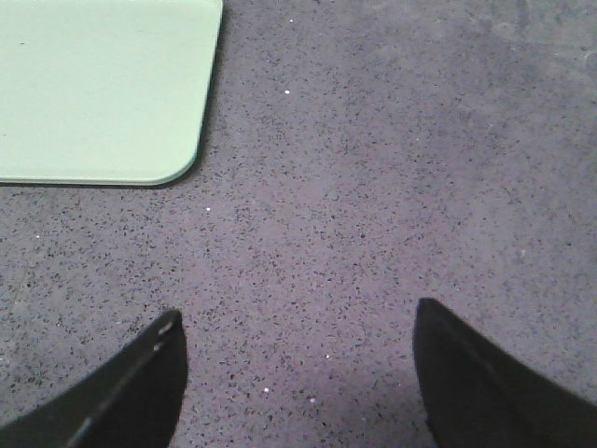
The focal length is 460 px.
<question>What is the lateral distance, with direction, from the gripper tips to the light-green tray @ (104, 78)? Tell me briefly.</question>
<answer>Estimate: 18.3 cm to the left.</answer>
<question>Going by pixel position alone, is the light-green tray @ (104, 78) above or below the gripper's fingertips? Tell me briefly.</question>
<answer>The light-green tray @ (104, 78) appears above the gripper's fingertips in the 2D image.</answer>
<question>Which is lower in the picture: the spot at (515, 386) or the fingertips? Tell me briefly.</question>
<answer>The spot at (515, 386) is lower in the picture.</answer>
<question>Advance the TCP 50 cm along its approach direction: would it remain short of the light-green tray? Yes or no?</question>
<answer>No</answer>
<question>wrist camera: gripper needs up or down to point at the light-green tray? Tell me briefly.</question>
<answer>Go up to aim at the light-green tray.</answer>
